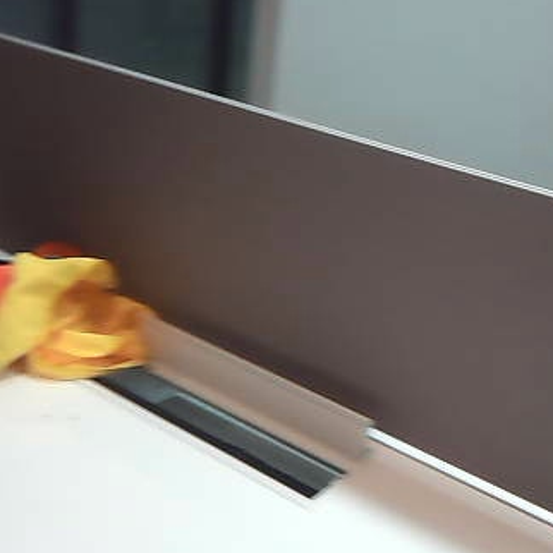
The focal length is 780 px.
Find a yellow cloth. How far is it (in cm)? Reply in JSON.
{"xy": [57, 316], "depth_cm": 97.5}
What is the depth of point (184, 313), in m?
1.020
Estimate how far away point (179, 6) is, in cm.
371.1
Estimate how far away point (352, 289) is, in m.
0.860
